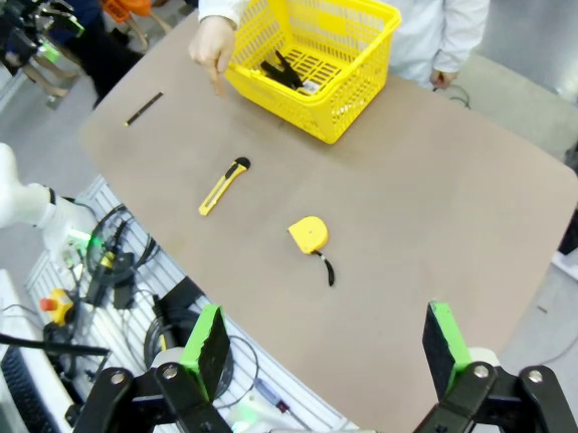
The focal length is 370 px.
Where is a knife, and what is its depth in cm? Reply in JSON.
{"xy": [223, 185], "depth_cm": 71.7}
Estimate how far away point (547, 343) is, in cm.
127.1
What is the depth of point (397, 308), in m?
0.56
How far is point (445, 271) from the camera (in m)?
0.57
